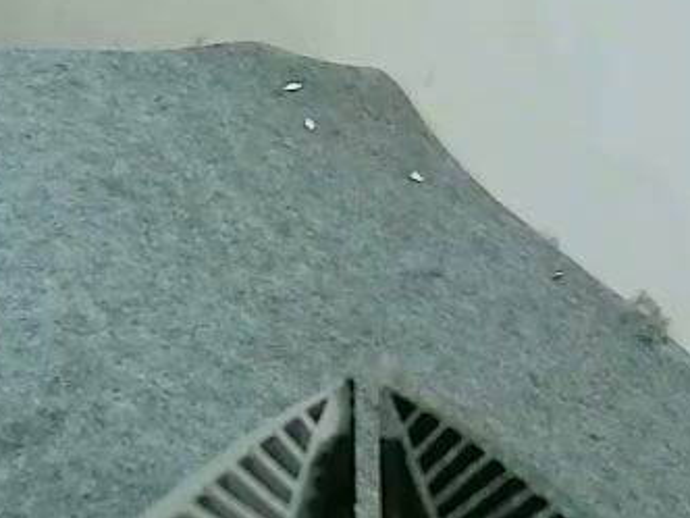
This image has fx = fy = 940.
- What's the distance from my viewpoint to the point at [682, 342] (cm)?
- 46.1cm
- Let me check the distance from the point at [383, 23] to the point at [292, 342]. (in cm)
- 29.7cm
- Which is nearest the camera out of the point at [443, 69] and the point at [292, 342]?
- the point at [292, 342]
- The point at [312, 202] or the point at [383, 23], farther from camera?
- the point at [383, 23]
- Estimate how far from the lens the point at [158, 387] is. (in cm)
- 28.3cm
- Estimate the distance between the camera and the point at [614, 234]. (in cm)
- 50.6cm
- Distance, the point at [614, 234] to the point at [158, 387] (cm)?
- 30.5cm
